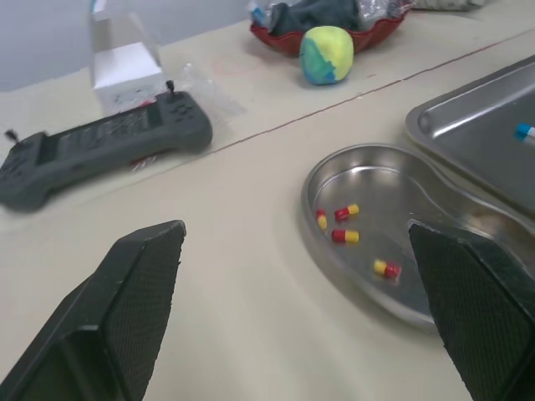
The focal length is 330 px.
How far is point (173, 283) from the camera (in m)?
0.09
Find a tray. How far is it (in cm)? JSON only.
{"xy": [466, 125], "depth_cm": 32.3}
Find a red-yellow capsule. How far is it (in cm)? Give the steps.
Position in the image: (340, 236)
Endpoints: (332, 236), (359, 236)
Span in the image = 359 − 332 = 27 px
True span ≈ 1.9 cm
Distance from the camera = focal length × true span / span in the image = 330 × 1.9 / 27 = 23.2 cm
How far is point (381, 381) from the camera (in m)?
0.17
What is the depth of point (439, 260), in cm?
8.3
